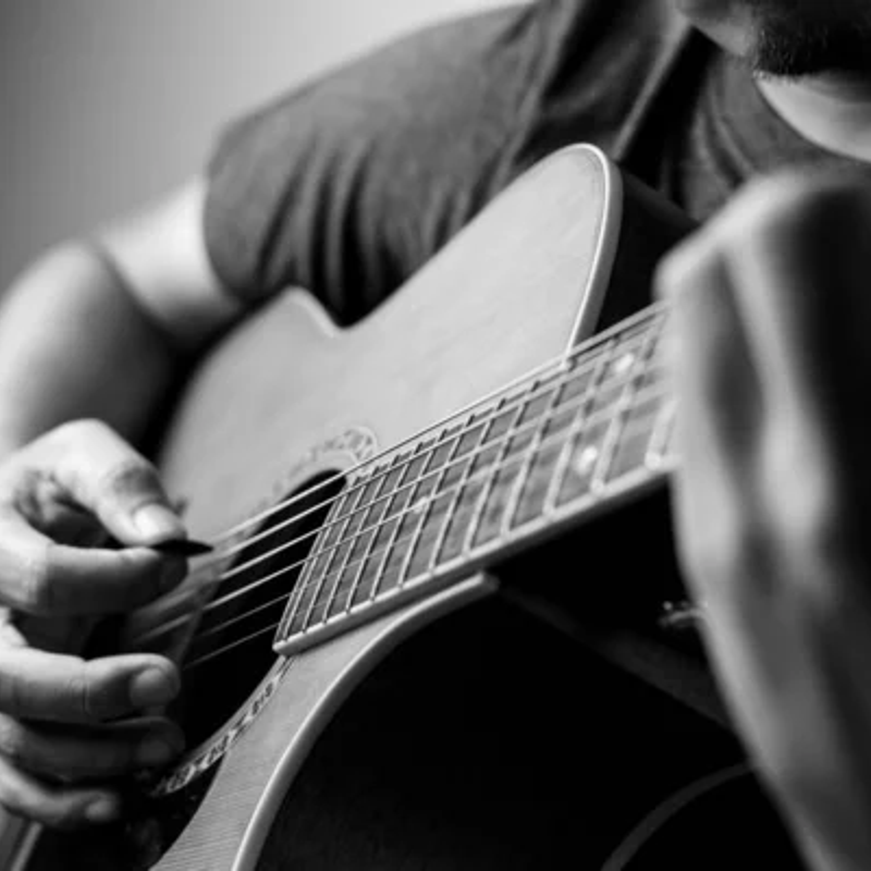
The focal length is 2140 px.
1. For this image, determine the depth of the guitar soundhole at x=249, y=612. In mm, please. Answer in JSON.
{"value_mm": 681}
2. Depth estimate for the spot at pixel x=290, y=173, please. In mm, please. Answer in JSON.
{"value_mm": 921}
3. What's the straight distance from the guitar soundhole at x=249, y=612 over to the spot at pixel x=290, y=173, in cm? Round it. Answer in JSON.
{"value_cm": 29}
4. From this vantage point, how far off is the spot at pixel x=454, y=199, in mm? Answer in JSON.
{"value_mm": 849}
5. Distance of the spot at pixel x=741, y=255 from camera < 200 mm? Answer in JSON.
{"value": false}
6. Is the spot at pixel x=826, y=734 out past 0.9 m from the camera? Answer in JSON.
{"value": false}
